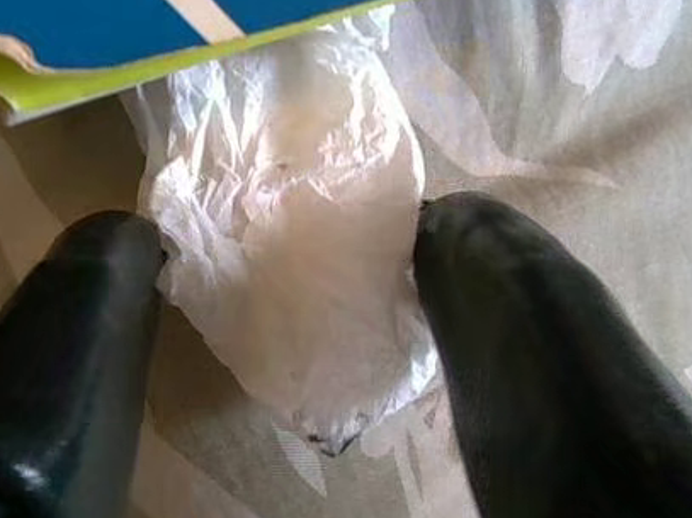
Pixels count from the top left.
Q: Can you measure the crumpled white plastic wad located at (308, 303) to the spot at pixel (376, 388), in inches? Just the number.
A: 0.7
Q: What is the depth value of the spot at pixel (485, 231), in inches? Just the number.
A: 3.6
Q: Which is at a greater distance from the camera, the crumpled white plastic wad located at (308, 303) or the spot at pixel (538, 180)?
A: spot at pixel (538, 180)
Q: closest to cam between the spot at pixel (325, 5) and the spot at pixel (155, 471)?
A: spot at pixel (325, 5)
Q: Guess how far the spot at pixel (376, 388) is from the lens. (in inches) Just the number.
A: 4.4
